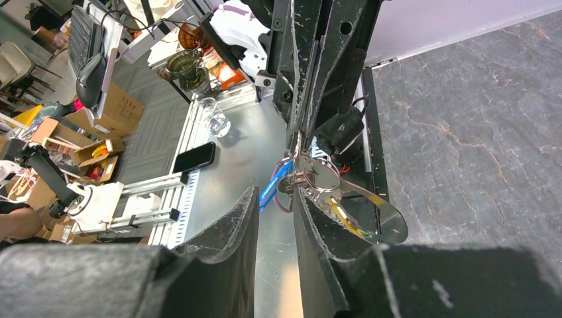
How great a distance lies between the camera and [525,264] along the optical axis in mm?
33

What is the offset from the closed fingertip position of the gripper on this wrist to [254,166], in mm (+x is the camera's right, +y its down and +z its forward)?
(-61, 0, 572)

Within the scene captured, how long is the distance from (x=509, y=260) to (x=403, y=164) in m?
0.557

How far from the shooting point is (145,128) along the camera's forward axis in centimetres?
267.2

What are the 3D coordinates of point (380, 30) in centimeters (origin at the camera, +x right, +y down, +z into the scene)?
(24.5, -31.5, 69.0)

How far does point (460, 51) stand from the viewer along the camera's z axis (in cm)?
61.5

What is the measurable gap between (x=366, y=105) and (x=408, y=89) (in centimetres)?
13.6

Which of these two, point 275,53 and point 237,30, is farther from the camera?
point 237,30

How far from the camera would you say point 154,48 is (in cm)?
124.7

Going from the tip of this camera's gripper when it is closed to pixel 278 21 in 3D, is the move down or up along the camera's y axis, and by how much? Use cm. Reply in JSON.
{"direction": "up", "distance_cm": 11.5}

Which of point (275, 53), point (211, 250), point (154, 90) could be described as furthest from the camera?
point (154, 90)

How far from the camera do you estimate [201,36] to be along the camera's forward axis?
922 mm

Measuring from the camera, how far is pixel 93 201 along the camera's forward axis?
2.724 feet

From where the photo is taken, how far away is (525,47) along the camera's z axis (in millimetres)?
554

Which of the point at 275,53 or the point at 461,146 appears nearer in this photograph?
the point at 275,53

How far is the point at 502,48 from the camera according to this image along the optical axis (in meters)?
0.575

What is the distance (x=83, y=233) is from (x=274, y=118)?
66.9 cm

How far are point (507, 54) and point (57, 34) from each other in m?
6.066

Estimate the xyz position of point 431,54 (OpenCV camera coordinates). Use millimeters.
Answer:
(347, -240, 648)

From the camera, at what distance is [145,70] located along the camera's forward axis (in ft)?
11.248

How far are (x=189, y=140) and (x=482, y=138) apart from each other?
0.761 metres

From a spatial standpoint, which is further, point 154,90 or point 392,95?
point 154,90

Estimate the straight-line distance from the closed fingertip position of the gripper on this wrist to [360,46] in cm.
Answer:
12.6

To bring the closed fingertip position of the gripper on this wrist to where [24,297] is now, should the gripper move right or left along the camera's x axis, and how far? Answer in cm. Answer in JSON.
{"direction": "left", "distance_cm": 2.5}

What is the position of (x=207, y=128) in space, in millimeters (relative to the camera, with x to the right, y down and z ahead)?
(-215, -91, 844)

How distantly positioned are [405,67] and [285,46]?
56.4 cm

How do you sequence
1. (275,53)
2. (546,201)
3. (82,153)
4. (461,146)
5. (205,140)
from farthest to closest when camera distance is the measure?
(82,153), (205,140), (461,146), (546,201), (275,53)
